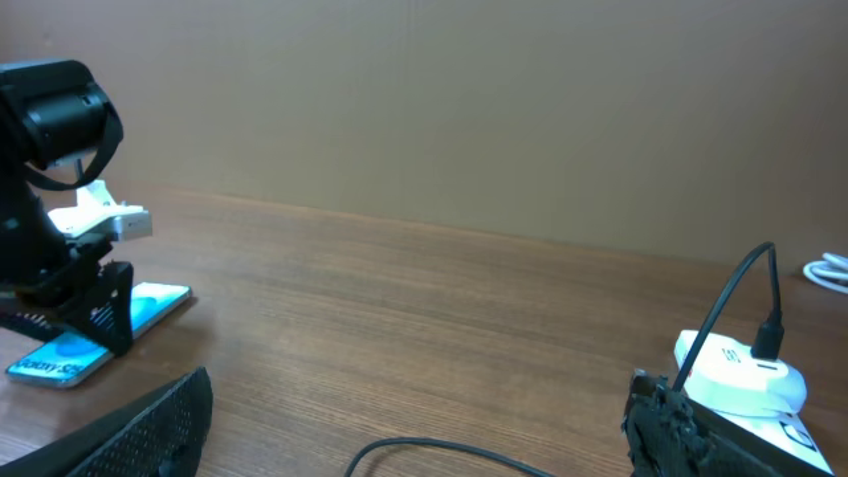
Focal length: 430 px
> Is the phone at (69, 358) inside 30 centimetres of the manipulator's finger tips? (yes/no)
No.
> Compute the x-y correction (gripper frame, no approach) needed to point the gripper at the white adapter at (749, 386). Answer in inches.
Right by 8.7 inches and down by 5.5 inches.
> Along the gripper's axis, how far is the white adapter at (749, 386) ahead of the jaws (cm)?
14.9 centimetres.
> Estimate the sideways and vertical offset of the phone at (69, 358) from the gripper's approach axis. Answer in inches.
Left by 11.4 inches and down by 6.5 inches.
